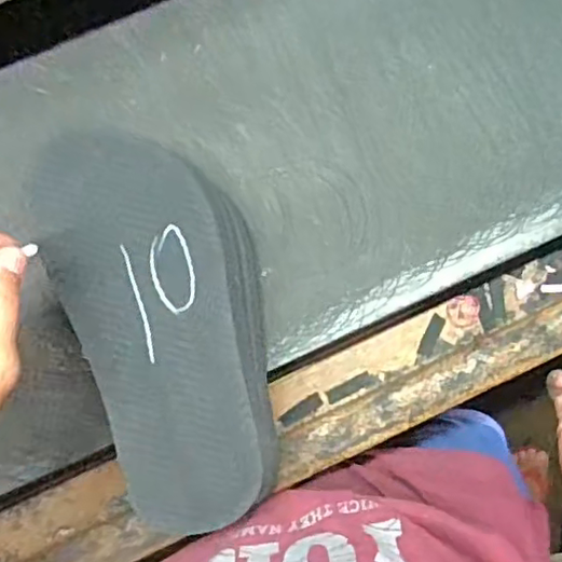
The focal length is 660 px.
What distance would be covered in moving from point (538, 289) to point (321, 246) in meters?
0.189

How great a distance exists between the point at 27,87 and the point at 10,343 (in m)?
0.238

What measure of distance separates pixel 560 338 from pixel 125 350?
0.315 metres

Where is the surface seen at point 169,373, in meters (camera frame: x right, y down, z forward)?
(-0.066, 0.057, 0.414)

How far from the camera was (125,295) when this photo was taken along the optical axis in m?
0.420

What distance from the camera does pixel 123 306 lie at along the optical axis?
419 millimetres

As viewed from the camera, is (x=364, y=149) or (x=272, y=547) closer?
(x=272, y=547)

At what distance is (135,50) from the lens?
1.658ft

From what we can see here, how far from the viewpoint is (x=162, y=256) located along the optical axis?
423mm

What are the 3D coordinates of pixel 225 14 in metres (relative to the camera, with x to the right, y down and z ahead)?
(-0.036, -0.190, 0.505)

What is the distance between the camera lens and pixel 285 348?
477 millimetres

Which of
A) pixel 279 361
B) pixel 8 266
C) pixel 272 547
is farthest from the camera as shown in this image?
pixel 279 361

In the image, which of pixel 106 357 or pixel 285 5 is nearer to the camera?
pixel 106 357

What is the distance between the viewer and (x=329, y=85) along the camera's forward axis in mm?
499

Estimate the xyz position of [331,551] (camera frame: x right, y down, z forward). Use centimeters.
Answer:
(3.0, 16.1, 38.4)

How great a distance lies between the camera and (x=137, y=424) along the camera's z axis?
41.4cm

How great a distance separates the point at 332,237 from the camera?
487mm

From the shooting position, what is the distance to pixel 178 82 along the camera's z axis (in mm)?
505

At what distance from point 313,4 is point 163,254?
22.2 centimetres

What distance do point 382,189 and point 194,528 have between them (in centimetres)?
26.6

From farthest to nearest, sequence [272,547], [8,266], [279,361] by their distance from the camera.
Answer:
1. [279,361]
2. [272,547]
3. [8,266]

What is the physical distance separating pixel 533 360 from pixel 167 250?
28.1 centimetres
